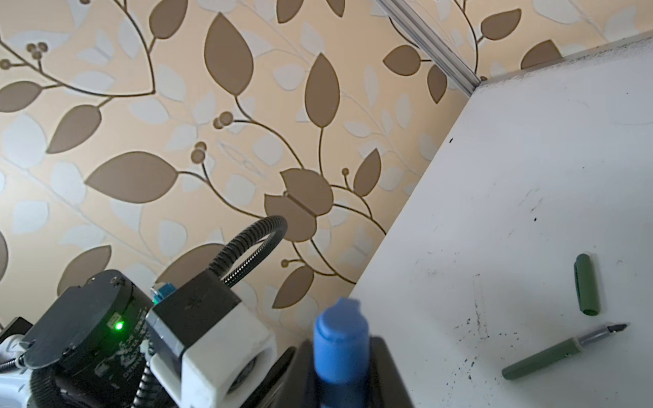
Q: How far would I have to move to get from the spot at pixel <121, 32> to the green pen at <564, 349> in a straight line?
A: 812 millimeters
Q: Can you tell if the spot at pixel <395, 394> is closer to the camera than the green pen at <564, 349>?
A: yep
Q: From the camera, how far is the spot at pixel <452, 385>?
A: 419 millimeters
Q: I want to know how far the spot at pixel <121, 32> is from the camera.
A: 635 millimeters
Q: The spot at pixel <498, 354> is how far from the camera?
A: 389 millimeters
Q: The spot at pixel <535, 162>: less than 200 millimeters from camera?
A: nope
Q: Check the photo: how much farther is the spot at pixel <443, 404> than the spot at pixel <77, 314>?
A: 201 millimeters
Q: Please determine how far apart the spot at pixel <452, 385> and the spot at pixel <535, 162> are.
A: 310 millimeters
